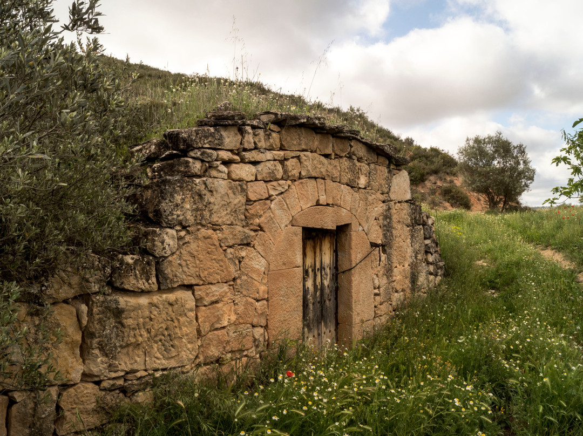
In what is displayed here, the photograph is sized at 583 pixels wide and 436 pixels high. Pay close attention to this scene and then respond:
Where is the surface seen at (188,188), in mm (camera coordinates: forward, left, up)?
(3436, 859, 249)

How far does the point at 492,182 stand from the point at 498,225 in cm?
721

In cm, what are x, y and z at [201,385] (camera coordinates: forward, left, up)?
(328, 71, -132)

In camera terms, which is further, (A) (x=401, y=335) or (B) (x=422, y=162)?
(B) (x=422, y=162)

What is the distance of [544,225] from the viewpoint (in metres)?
10.2

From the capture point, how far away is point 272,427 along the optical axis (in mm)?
2973

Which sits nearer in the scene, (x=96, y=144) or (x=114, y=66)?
(x=96, y=144)

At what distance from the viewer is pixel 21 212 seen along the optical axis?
2.19 m

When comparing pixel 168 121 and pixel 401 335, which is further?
pixel 401 335

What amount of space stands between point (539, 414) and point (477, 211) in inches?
525

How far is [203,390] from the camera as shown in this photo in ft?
10.4

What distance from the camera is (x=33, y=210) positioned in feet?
8.35

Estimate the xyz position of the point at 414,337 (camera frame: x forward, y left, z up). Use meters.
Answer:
(5.21, -1.56, -1.51)

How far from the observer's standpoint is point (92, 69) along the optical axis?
2637 mm

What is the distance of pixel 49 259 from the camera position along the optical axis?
2.65 meters

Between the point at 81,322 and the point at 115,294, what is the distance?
284mm

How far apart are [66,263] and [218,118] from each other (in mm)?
1753

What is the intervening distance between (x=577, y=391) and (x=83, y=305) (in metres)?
4.44

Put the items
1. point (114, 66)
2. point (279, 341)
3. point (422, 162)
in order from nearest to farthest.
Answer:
point (114, 66)
point (279, 341)
point (422, 162)

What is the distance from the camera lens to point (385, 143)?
18.5ft

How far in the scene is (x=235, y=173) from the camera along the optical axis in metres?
3.79

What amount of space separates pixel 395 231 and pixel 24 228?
4706mm

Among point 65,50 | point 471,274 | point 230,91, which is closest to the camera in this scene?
point 65,50
